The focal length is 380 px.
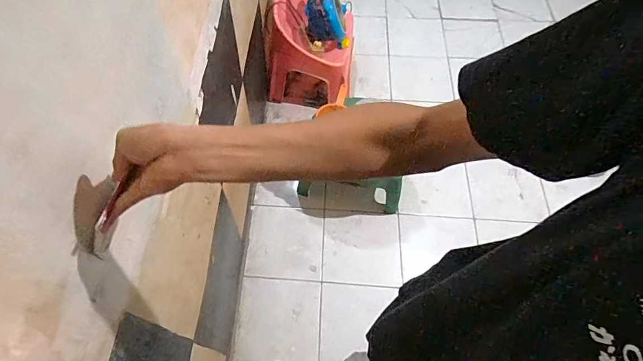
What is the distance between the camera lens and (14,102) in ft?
0.922

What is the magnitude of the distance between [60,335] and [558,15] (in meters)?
2.677

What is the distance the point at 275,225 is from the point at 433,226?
2.038 ft

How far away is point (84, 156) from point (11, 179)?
100mm

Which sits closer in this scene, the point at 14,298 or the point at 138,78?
the point at 14,298

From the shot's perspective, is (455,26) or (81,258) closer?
(81,258)

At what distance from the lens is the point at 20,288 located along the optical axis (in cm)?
30.0

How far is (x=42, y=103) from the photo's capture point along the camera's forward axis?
0.312 metres

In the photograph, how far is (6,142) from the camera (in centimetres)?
27.6

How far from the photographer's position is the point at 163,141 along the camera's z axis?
1.097 feet

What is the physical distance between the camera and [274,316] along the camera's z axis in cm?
134.3

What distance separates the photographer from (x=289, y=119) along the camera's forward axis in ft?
5.736

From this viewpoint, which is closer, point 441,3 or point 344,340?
point 344,340

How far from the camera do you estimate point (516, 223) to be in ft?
5.096

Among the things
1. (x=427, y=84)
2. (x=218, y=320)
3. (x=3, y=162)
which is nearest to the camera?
(x=3, y=162)

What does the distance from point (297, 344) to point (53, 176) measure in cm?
114.2

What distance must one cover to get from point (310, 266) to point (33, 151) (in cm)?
118.9

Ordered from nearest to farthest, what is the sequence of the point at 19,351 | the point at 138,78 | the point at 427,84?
the point at 19,351, the point at 138,78, the point at 427,84

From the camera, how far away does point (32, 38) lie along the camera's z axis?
0.300m

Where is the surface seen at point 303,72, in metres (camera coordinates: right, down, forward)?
(-0.078, -0.453, 1.582)

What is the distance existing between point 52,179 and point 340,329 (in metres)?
1.180

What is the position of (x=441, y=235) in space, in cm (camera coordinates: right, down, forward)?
(46.0, 21.5, 154.5)

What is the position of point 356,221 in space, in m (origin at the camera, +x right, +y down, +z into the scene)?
(0.130, 0.162, 1.525)
